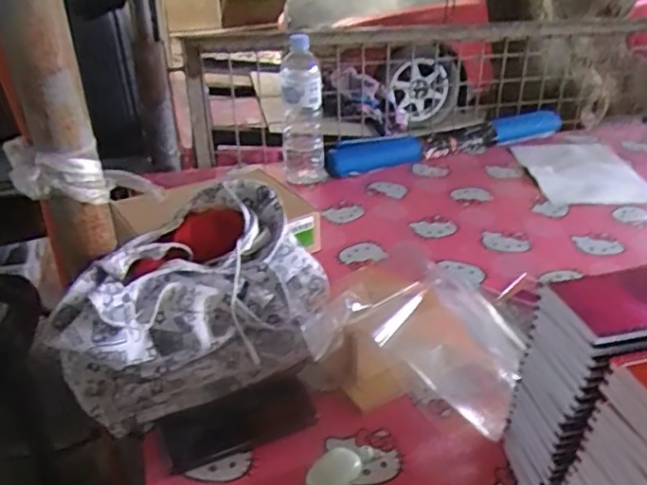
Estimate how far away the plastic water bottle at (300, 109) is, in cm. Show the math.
Edges: (297, 33), (306, 185)
Actual span ~ 28.6 cm
Span in pixels = sqrt((306 - 297)**2 + (185 - 33)**2) = 152 px
Focal length ~ 610 px
Distance = focal length * actual span / span in pixels = 610 * 28.6 / 152 = 114.8 cm
